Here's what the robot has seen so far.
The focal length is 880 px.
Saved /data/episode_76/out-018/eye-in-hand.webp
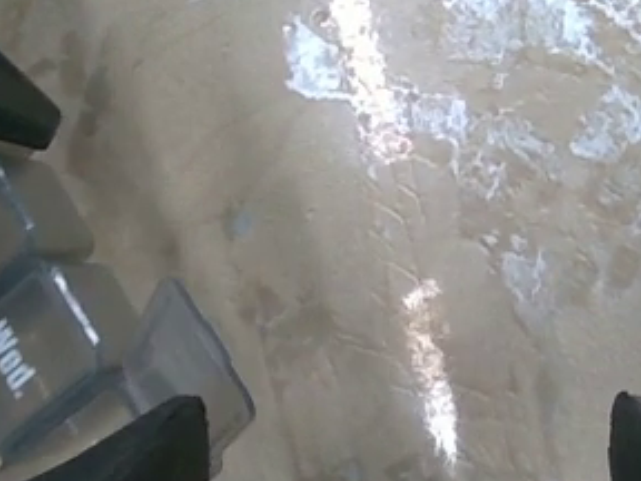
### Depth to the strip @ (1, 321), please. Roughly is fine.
185 mm

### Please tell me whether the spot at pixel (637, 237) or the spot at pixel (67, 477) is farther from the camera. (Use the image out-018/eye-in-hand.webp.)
the spot at pixel (637, 237)

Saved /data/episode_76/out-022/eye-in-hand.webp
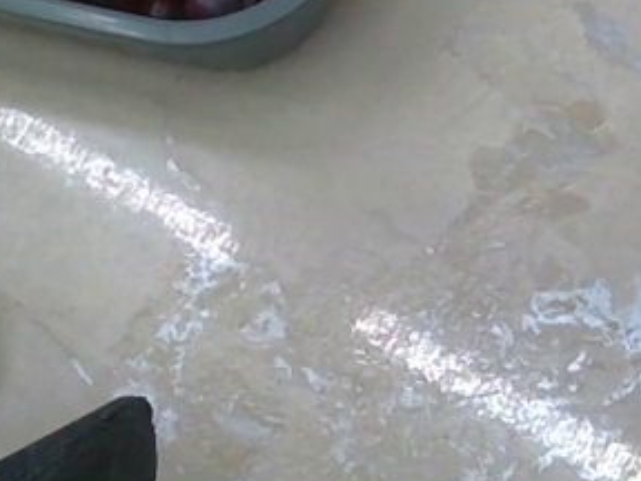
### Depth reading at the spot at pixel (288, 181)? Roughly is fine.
349 mm

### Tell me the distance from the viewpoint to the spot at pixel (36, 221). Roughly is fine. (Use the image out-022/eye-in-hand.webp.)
359 mm

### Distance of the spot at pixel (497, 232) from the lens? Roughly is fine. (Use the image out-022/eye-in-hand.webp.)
333 mm

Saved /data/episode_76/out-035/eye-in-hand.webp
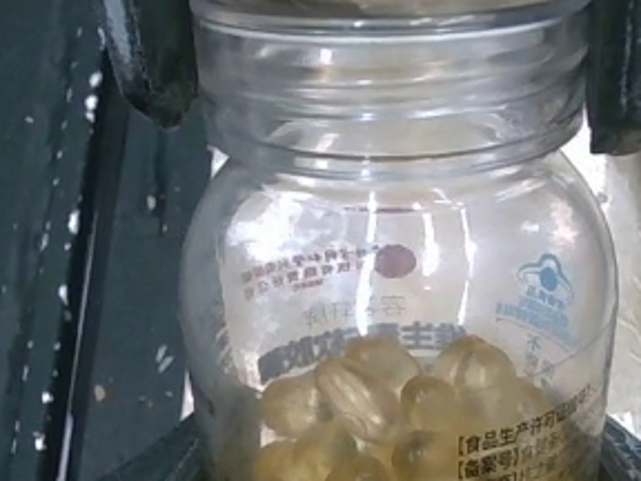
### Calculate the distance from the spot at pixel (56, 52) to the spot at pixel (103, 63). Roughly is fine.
16 mm

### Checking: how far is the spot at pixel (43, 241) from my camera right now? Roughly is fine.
296 mm

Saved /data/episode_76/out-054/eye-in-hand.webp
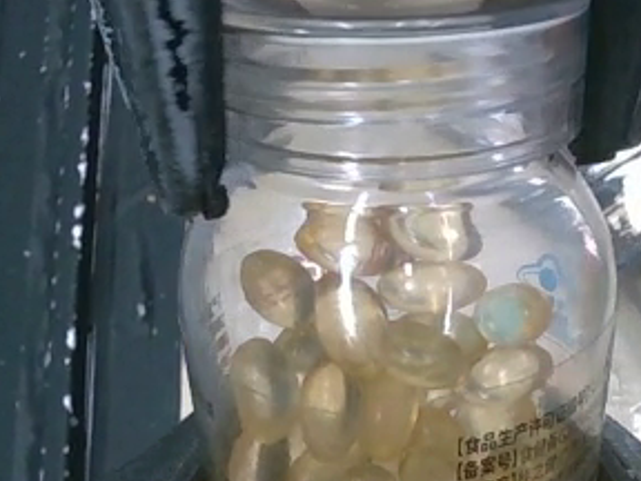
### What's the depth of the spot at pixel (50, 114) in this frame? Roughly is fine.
364 mm

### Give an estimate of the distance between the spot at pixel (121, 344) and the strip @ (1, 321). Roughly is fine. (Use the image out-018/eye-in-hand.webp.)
25 mm

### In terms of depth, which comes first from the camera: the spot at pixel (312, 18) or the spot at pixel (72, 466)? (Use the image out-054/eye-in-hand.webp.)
the spot at pixel (312, 18)

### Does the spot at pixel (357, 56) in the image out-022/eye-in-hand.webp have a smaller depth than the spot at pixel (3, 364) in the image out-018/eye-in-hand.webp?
no

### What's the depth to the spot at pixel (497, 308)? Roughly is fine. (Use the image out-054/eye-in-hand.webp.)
84 mm

